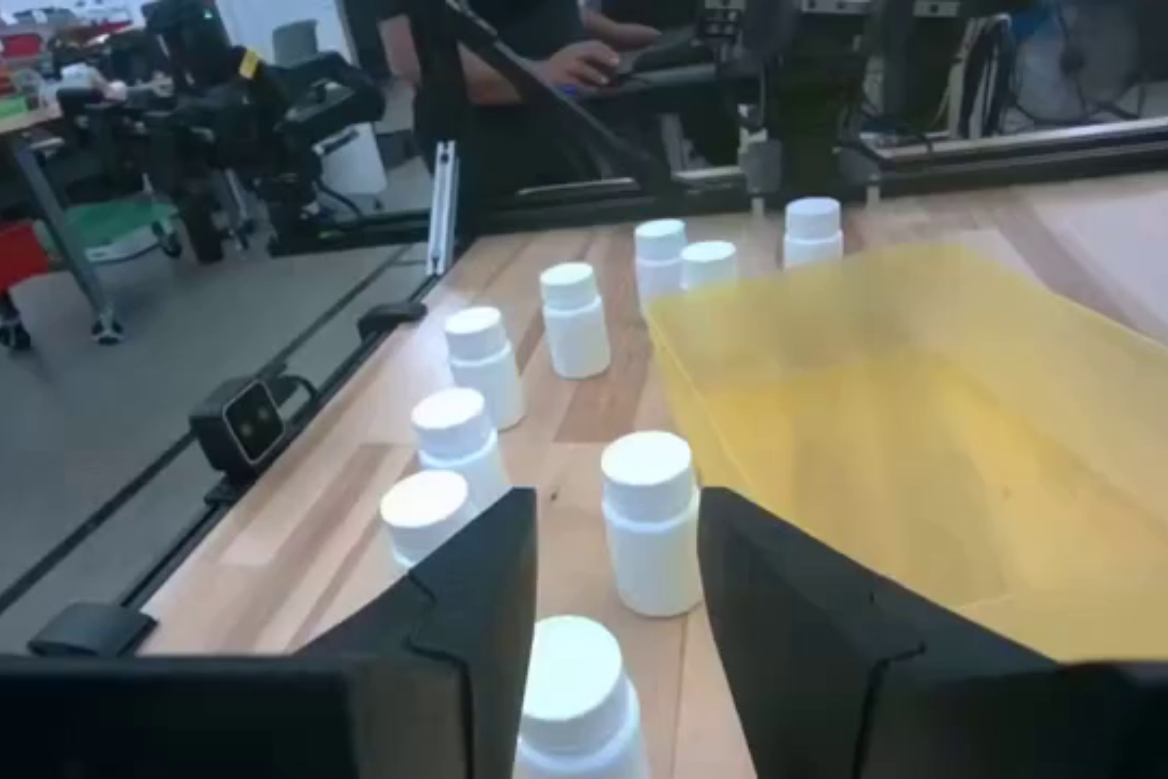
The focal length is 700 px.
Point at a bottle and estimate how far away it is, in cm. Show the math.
Pixel: (576, 321)
Edges: (566, 265), (583, 376)
Apparent size = sqrt((583 - 566)**2 + (376 - 265)**2) = 112 px
Physical size ~ 7.6 cm
Distance from the camera = focal length * physical size / apparent size = 700 * 7.6 / 112 = 47.5 cm
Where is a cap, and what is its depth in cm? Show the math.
Pixel: (647, 457)
Edges: (605, 480), (693, 473)
Apparent size = sqrt((693 - 605)**2 + (480 - 473)**2) = 88 px
Physical size ~ 3.4 cm
Distance from the camera = focal length * physical size / apparent size = 700 * 3.4 / 88 = 27.0 cm
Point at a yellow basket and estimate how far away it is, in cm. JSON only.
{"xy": [985, 440], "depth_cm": 35.1}
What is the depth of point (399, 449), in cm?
44.4
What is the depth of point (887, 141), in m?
0.723
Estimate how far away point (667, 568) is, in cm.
28.1
